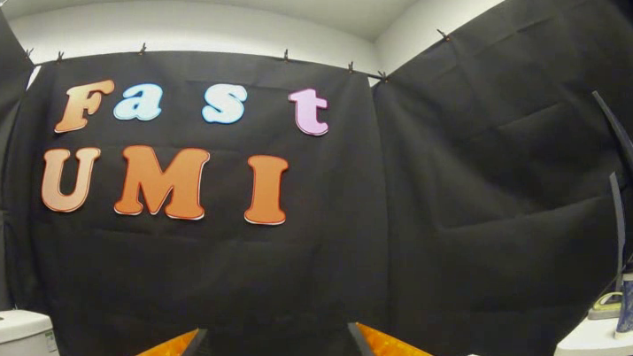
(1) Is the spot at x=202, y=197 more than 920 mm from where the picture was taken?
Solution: yes
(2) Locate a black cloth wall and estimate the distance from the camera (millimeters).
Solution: x=254, y=283, 1109 mm
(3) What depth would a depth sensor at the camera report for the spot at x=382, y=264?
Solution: Somewhere near 1296 mm.
